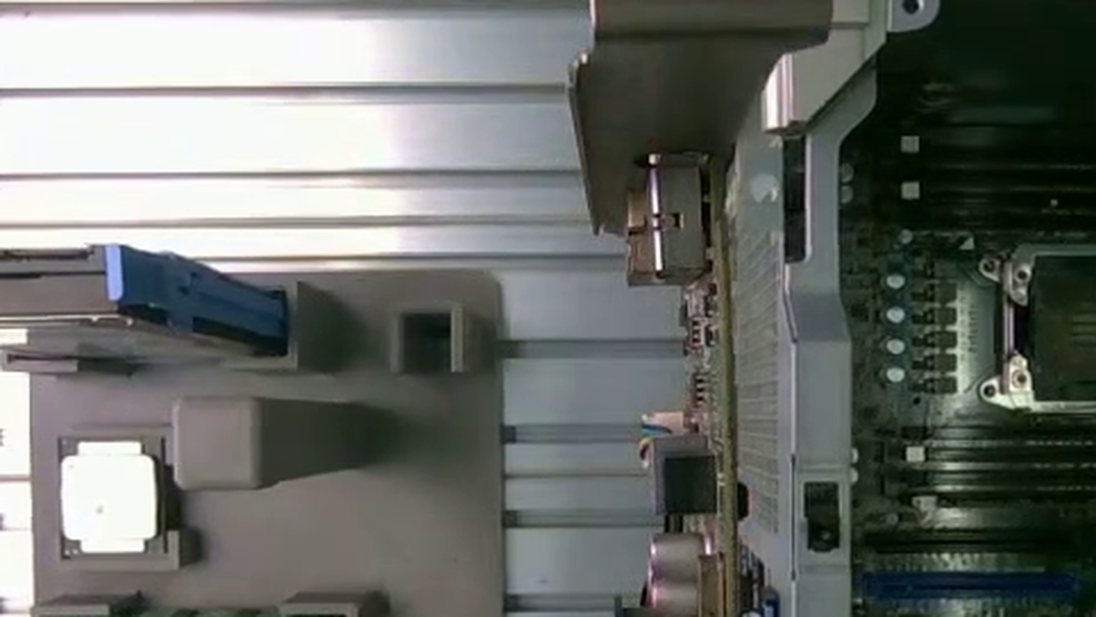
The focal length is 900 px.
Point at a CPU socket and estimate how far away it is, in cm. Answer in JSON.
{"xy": [1090, 334], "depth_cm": 39.9}
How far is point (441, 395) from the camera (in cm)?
41.4
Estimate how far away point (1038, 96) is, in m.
0.366
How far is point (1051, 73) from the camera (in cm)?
33.4
